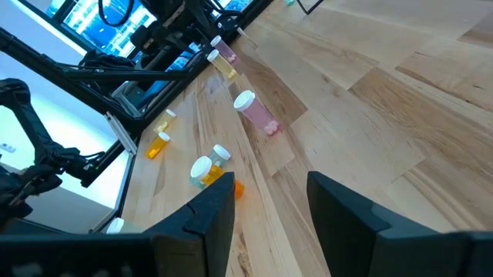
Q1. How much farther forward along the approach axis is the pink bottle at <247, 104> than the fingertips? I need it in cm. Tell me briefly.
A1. Roughly 18.5 centimetres.

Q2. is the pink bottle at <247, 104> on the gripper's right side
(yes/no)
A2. No.

